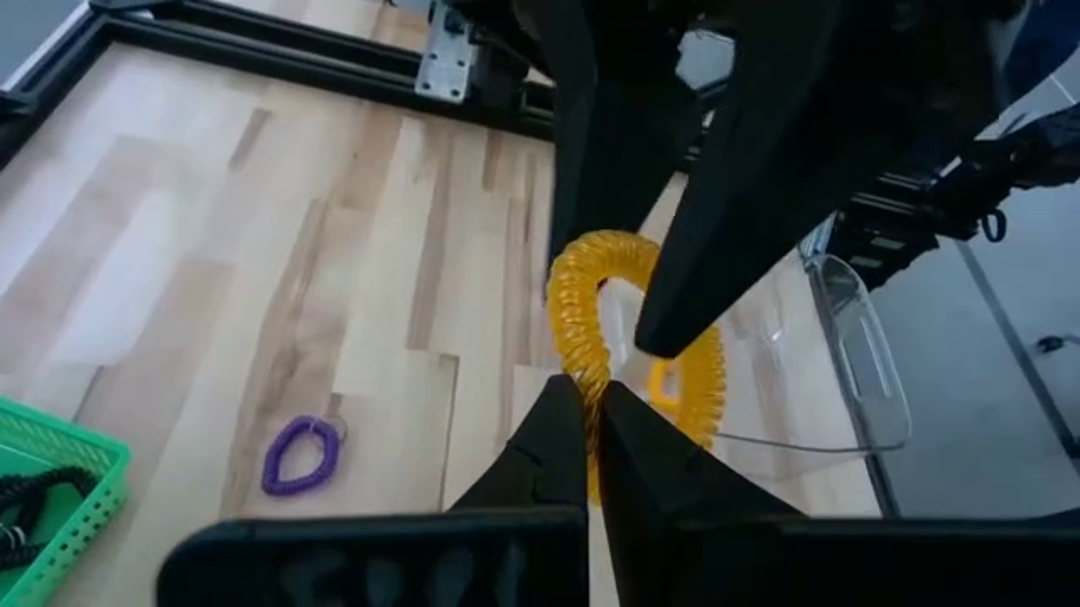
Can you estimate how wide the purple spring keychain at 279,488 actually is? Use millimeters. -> 44 millimeters.
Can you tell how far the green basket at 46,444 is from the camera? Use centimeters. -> 30.0 centimeters.
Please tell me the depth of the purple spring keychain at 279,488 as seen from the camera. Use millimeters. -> 340 millimeters.
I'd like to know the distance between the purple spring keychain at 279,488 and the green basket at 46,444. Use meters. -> 0.123 meters.
